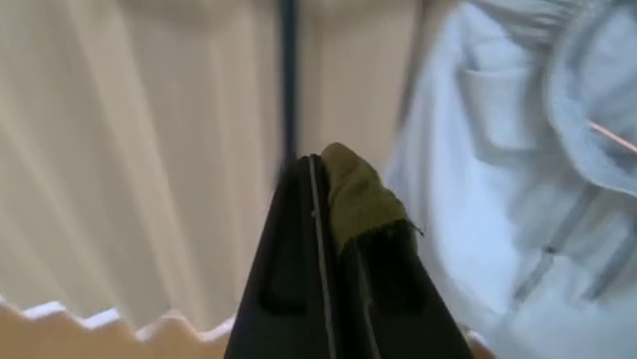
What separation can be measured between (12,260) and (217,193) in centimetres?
67.4

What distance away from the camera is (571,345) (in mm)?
561

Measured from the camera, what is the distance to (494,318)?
25.40 inches

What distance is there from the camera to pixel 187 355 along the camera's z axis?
130.7 cm

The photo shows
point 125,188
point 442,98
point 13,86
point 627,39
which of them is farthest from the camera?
point 125,188

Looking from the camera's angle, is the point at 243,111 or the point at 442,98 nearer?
the point at 442,98

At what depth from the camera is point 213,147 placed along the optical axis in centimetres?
87.7

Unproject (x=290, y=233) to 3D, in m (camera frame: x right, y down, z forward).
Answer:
(-0.006, 0.013, 0.110)

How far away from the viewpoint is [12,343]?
1314 mm

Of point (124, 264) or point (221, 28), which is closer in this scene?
point (221, 28)

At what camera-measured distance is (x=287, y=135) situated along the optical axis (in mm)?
519

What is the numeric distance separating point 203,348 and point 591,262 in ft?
3.564

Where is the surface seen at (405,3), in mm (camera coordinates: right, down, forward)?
(115, -233, 634)

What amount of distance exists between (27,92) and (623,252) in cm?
89.3

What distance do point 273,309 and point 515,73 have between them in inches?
20.04

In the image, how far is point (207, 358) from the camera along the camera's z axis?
4.255 ft

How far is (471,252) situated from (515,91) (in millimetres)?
232

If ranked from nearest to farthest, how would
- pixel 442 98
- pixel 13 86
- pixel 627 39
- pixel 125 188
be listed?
pixel 627 39 < pixel 442 98 < pixel 13 86 < pixel 125 188

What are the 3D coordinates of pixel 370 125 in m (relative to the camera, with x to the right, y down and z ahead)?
(0.088, -0.090, 0.787)

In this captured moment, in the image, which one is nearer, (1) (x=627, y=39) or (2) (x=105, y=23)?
(1) (x=627, y=39)

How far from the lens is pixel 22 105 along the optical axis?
2.643ft

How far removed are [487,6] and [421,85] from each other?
13.1 centimetres

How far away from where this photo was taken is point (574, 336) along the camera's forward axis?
0.562 m
